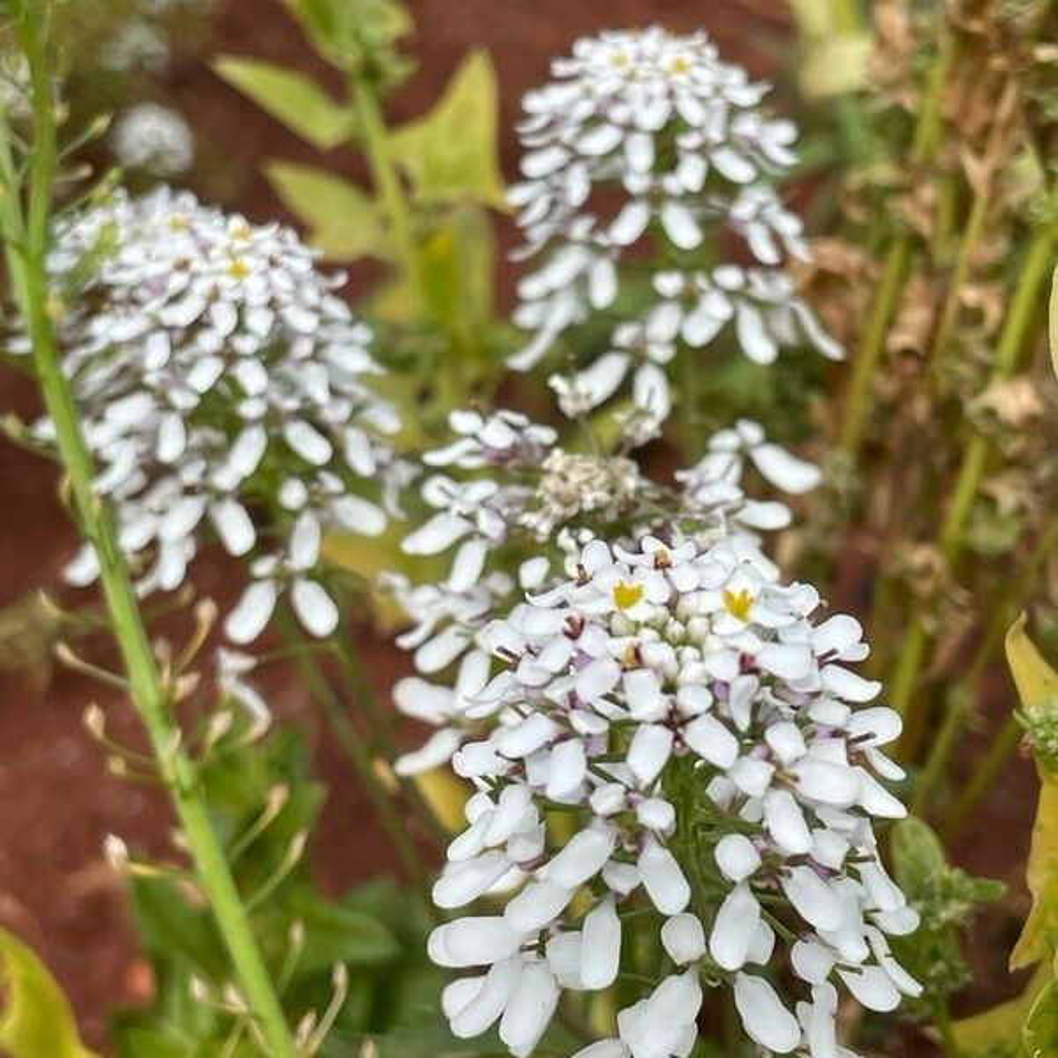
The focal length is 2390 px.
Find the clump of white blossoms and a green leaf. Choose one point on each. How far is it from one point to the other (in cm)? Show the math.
Clump of white blossoms: at (219, 397), depth ≈ 26.0 cm
Green leaf: at (457, 140), depth ≈ 33.7 cm
Gap across the image ≈ 4.7 cm
Depth gap = 33.7 - 26.0 = 7.7 cm
Distance = sqrt(gap across the image^2 + depth gap^2) = sqrt(4.7^2 + 7.7^2) = 9.0 cm
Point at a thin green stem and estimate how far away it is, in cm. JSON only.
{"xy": [355, 755], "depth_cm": 29.0}
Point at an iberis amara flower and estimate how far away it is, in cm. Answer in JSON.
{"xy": [670, 808], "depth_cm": 19.8}
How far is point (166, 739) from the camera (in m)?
0.241
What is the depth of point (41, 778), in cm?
37.8
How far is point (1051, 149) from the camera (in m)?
0.285
